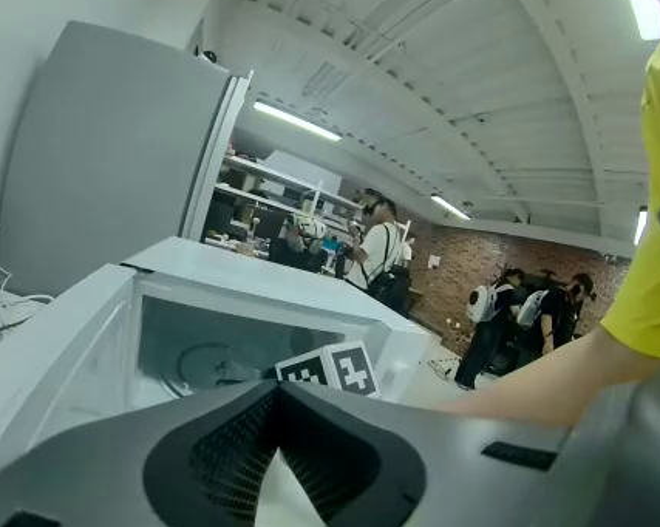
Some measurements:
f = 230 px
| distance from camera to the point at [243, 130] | 316.8 cm |
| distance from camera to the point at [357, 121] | 298.8 cm |
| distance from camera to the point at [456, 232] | 500.8 cm |
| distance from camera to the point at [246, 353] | 48.0 cm |
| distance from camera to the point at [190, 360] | 37.7 cm |
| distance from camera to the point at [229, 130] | 51.7 cm |
